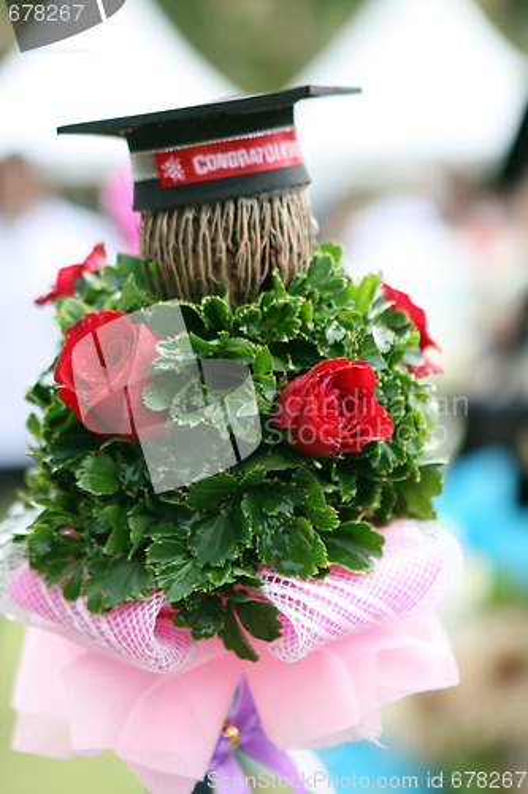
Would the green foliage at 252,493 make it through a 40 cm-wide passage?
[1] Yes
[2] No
[1] Yes
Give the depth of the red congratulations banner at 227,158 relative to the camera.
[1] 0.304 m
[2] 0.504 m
[2] 0.504 m
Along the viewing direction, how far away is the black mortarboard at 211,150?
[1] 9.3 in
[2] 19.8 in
[2] 19.8 in
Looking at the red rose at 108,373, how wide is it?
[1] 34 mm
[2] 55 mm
[2] 55 mm
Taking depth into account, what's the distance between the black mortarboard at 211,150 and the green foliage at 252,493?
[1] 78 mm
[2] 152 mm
[2] 152 mm
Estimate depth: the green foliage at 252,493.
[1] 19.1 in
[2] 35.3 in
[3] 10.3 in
[1] 19.1 in
